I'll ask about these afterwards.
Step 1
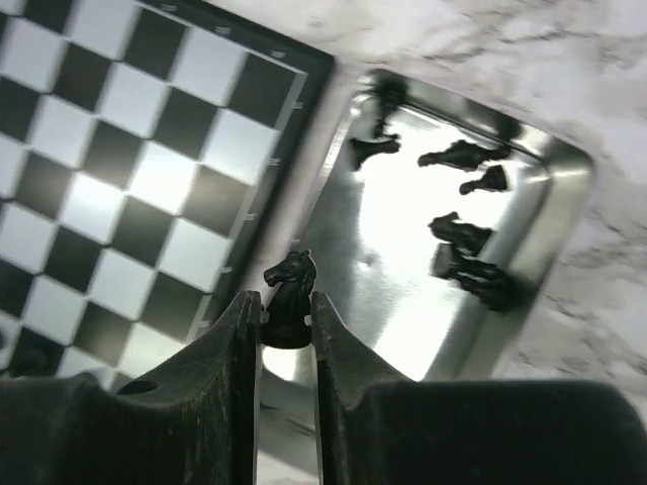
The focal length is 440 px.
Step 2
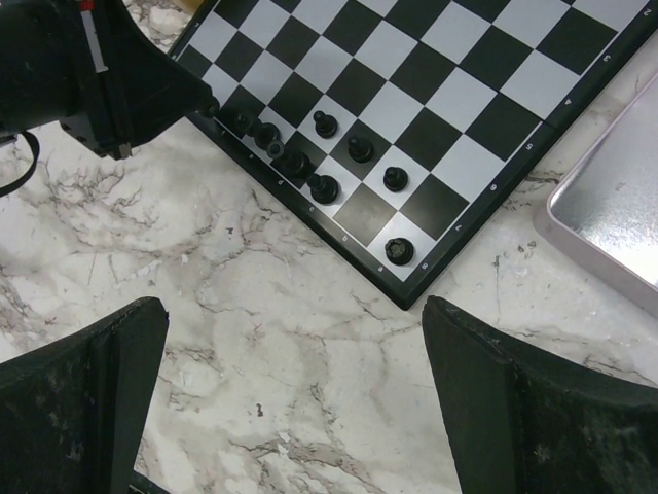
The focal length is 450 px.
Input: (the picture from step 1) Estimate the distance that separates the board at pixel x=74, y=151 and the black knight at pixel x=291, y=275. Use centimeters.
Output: 17.0 cm.
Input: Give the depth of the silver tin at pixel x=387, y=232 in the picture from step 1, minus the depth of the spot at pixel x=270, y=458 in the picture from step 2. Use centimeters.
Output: -7.4 cm.
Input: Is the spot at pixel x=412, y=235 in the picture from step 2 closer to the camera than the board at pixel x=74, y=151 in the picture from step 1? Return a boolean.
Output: False
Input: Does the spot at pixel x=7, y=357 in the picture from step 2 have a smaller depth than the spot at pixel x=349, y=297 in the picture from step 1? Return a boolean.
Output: False
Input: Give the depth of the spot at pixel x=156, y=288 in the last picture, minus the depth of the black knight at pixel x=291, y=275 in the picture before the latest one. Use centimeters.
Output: 22.2 cm.
